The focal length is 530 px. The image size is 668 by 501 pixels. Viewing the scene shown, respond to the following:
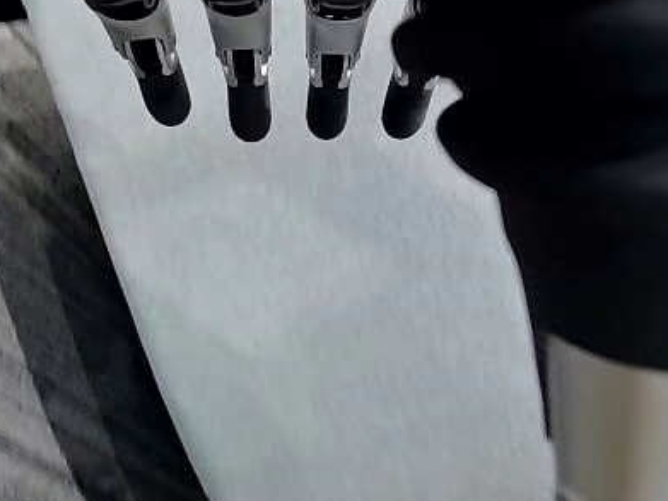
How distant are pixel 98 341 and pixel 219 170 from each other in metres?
0.32

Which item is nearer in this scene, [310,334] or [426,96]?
[426,96]

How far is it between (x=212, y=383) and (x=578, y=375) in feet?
1.00

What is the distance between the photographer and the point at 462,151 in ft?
0.22

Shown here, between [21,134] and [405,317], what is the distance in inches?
17.19

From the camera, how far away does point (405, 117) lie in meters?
0.18

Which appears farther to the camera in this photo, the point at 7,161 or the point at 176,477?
the point at 176,477

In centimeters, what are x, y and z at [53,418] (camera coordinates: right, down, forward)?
(-26.2, 15.7, 47.9)

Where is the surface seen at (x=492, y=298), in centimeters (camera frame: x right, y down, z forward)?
(9.1, 2.8, 32.4)

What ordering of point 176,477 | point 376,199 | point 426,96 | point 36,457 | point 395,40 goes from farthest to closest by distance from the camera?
point 176,477, point 36,457, point 376,199, point 426,96, point 395,40

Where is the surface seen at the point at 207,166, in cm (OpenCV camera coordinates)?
(-8.0, -5.3, 32.8)

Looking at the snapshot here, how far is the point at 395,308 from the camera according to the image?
1.085 feet

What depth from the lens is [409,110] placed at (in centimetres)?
17.5

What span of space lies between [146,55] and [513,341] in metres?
0.27

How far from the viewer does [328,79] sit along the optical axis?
0.16m

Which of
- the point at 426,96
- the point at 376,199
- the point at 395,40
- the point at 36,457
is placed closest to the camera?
the point at 395,40

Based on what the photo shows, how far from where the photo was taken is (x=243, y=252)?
33.2 centimetres

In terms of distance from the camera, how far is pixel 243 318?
1.110 ft

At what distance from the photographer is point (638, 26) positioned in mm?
50

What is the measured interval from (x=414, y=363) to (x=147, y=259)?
0.593 feet

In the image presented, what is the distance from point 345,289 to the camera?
331 millimetres

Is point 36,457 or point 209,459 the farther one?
point 36,457

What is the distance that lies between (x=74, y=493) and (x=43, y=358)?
5.07 inches
